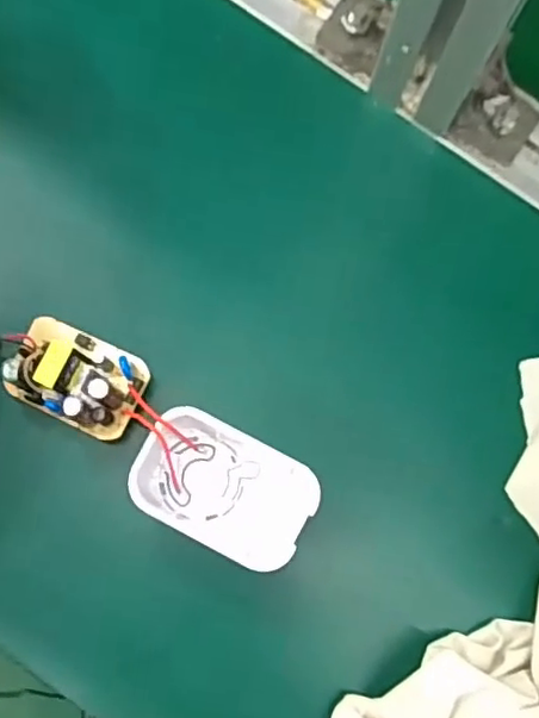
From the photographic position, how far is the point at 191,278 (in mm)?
353

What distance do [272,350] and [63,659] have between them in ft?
0.580

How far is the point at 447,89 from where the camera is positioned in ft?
1.059

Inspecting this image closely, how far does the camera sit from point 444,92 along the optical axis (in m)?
0.325

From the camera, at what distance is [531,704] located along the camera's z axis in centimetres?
26.7

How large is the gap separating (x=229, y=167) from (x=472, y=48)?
113 mm

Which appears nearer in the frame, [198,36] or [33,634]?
[33,634]

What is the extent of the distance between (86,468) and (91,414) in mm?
45

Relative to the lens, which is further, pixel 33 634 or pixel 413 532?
pixel 413 532

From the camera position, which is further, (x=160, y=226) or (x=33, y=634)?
(x=160, y=226)

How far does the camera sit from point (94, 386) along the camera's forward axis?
0.934 ft

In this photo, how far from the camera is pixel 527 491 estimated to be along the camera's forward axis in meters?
0.312

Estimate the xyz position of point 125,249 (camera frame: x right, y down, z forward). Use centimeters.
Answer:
(-6.7, -4.8, 34.3)

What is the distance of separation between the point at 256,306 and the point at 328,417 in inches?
2.53

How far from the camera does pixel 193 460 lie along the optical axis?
302 mm

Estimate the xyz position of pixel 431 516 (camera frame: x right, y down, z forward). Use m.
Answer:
(0.075, 0.075, 0.332)

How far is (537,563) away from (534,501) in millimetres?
27

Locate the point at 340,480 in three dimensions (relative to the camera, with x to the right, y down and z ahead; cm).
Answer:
(3.5, 6.1, 34.8)

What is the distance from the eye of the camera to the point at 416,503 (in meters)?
0.336

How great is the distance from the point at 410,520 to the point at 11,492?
0.606ft

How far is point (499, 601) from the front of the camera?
0.309m
